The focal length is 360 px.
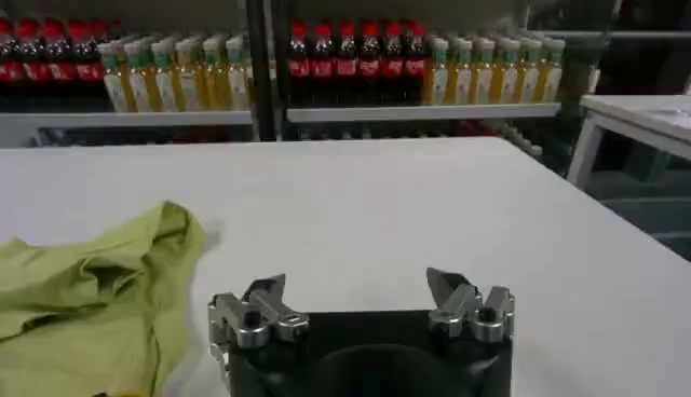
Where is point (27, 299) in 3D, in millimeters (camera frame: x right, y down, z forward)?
(-258, 75, 283)

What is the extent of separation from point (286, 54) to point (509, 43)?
2.228ft

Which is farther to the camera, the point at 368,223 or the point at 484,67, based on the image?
the point at 484,67

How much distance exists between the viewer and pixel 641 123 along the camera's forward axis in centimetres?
84.0

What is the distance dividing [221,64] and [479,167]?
0.875 metres

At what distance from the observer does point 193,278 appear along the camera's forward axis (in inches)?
12.51

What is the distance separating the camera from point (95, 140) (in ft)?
4.234

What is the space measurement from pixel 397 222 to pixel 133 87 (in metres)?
1.041

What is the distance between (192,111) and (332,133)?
47.9cm

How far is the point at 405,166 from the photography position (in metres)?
0.554

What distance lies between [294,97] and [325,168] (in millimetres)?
659

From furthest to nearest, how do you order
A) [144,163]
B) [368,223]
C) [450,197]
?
[144,163] → [450,197] → [368,223]

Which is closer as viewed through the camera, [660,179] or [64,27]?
[64,27]

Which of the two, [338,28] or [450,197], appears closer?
[450,197]

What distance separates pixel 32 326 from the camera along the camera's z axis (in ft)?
0.890

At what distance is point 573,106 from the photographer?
1112 mm

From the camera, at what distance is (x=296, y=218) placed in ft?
1.356

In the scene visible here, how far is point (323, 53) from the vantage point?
107.5cm

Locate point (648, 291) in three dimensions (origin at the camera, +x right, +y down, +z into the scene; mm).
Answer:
(259, 75, 307)

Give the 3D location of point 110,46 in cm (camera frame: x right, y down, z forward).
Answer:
(-70.1, -46.4, 103.5)

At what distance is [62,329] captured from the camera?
0.265 meters

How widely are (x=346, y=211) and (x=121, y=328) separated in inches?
9.74

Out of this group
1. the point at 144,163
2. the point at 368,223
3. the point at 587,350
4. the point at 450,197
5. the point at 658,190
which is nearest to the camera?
the point at 587,350
